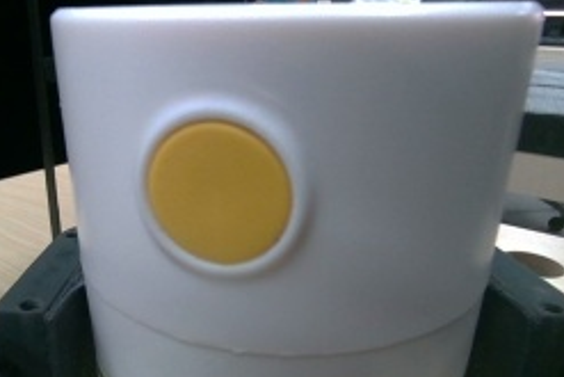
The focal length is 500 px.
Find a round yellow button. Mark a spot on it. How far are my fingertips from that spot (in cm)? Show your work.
Where the fingertips would meet: pixel (257, 248), depth ≈ 11.2 cm
Round yellow button: pixel (218, 179), depth ≈ 5.4 cm
Forward = object depth - fingertip depth = 5.4 - 11.2 = -5.8 cm
Right of the fingertips ≈ -0.9 cm
Down from the fingertips ≈ -1.1 cm
Total distance = √(forward² + right² + down²) = √((-5.8)² + (-0.9)² + (-1.1)²) = 6.0 cm
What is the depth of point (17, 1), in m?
1.255
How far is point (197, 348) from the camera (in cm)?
6.4
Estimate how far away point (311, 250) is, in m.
0.056
